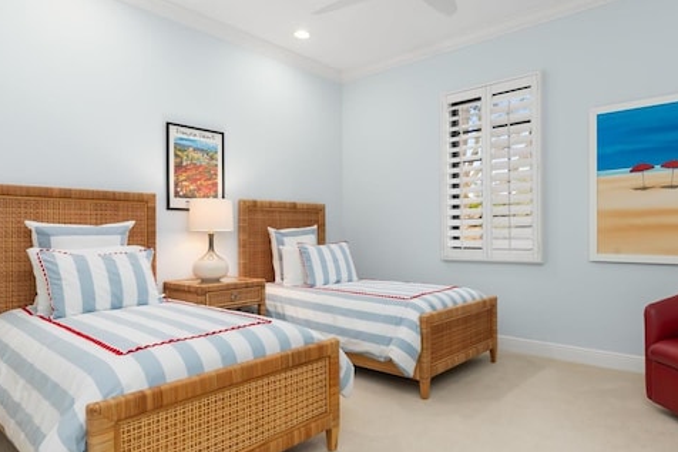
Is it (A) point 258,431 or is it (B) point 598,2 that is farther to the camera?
(B) point 598,2

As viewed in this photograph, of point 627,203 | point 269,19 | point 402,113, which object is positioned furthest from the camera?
point 402,113

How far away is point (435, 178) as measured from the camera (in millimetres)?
4817

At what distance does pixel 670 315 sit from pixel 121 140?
13.2 ft

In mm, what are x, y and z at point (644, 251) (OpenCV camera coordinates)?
(2314, 194, 3503)

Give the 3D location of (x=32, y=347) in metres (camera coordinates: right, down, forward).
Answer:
(-1.39, 0.55, 2.27)

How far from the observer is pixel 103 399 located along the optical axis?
169cm

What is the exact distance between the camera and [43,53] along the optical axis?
135 inches

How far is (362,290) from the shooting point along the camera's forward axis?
154 inches

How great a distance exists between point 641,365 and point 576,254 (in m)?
0.96

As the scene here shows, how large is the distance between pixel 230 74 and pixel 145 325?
2870 mm

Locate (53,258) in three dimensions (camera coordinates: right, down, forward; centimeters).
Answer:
(-164, 19, 289)

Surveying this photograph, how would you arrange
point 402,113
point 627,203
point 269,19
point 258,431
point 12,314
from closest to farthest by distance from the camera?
point 258,431 → point 12,314 → point 627,203 → point 269,19 → point 402,113

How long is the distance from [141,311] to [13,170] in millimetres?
1395

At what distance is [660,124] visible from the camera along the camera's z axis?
135 inches

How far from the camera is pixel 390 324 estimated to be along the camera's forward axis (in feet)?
10.8

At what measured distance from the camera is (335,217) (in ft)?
18.5

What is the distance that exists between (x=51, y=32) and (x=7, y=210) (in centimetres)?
127

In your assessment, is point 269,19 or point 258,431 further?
point 269,19

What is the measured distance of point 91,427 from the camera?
1.64 metres

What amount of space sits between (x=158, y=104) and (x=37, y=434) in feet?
9.49

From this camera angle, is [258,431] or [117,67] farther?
[117,67]

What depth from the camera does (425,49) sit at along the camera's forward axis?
4869 mm
